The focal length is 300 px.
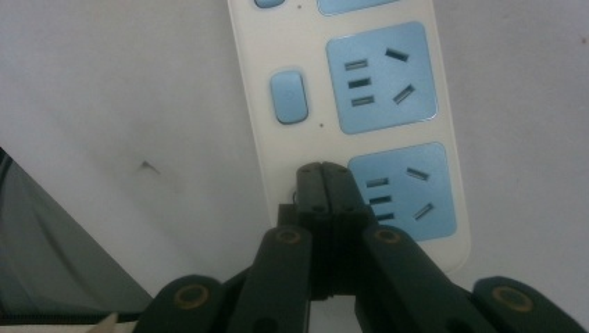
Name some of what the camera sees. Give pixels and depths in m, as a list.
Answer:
- blue switch (289, 96): 0.106 m
- power strip (361, 77): 0.104 m

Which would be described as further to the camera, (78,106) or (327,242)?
(78,106)

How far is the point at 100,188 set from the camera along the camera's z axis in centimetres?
14.3

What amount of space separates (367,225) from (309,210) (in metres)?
0.015

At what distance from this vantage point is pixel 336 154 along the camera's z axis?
107 mm

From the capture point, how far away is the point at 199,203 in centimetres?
14.1

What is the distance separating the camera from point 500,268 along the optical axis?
13.7 centimetres

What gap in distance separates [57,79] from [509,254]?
0.222 metres

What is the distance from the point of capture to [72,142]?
0.465 feet

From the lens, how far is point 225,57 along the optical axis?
13.5cm

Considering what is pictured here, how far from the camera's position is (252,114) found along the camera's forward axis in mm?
108

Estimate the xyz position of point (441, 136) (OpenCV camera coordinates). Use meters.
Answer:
(0.051, -0.010, 0.104)

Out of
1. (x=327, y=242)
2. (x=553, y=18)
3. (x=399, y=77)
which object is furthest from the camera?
(x=553, y=18)

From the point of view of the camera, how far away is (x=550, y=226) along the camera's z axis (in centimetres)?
13.4

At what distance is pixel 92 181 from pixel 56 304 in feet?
0.221

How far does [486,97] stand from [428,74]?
0.153ft

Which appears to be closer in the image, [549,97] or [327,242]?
[327,242]

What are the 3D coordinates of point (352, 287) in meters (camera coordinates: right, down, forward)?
(0.015, 0.032, 0.080)
